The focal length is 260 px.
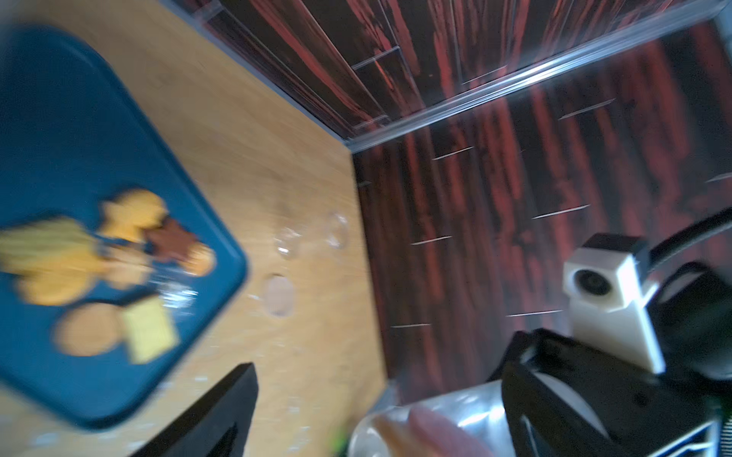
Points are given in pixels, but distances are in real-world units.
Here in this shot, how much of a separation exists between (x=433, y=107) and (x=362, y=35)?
0.34m

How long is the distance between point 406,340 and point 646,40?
3.073 feet

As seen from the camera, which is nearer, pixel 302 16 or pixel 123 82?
pixel 123 82

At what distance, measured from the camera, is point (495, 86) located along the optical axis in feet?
2.36

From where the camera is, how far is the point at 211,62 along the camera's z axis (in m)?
0.41

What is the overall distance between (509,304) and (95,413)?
756 mm

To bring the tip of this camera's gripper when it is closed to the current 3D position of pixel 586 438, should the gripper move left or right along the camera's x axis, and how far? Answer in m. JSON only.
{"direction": "right", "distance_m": 0.051}

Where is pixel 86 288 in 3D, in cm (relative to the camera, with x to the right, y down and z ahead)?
(-25.9, 4.8, 22.9)

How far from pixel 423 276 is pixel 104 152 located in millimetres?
688

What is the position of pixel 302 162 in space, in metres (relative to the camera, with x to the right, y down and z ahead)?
(-0.170, -0.153, 0.607)

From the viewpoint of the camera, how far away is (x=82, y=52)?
26.2 centimetres

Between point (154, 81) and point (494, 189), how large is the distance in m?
0.73

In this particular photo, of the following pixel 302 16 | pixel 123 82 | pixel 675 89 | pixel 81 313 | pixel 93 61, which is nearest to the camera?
pixel 81 313

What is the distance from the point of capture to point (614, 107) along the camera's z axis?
2.055ft

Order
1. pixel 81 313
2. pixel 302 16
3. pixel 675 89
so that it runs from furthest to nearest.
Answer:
pixel 675 89 → pixel 302 16 → pixel 81 313

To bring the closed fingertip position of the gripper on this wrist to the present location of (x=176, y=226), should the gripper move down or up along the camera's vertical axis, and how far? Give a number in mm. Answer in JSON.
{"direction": "up", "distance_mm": 56}

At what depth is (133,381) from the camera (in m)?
0.25

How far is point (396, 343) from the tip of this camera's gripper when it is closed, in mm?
738

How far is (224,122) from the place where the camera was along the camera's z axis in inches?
16.33

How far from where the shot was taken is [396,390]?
770 mm

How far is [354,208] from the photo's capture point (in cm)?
83.2

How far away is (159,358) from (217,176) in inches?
9.15

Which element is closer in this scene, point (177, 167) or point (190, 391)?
point (190, 391)

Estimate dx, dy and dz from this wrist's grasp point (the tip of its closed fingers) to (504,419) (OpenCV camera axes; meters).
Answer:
(0.076, 0.054, 0.056)

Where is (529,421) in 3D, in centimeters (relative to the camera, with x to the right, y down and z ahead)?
(4.8, 5.5, 7.9)

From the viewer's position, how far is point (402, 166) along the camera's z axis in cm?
81.5
